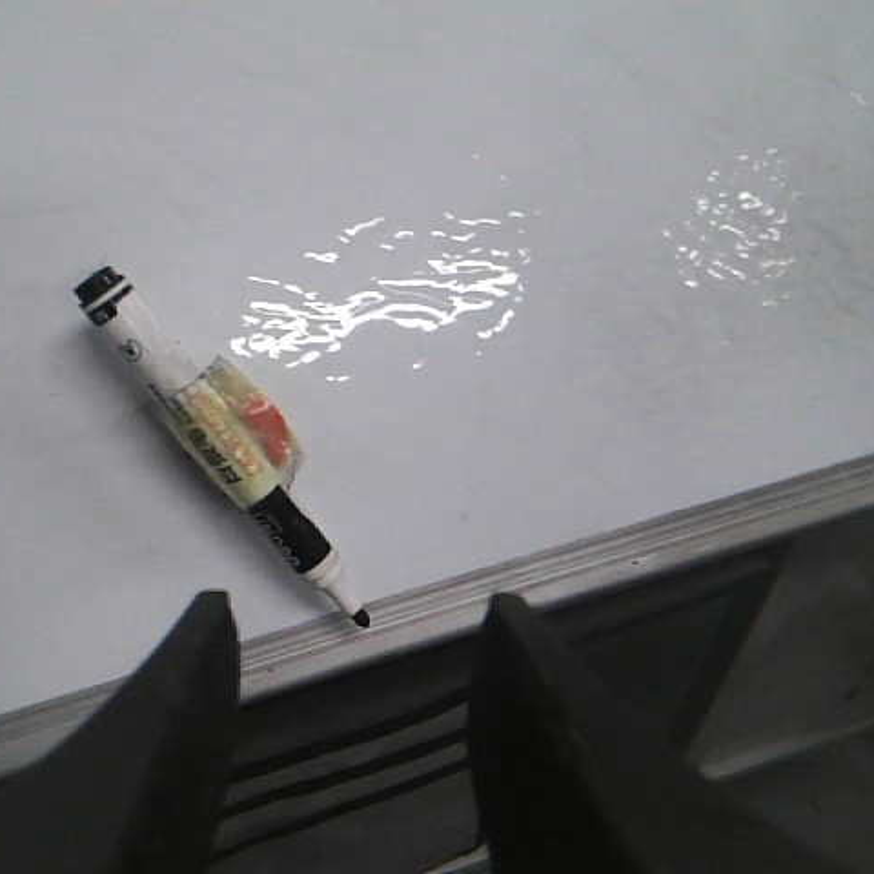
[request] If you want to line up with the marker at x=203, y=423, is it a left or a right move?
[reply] Left.
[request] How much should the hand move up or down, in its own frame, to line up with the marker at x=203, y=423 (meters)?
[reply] Down 0.024 meters.
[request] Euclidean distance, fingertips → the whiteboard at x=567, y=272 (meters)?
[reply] About 0.212 meters.
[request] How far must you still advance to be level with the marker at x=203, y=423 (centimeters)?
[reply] About 13.9 centimeters.
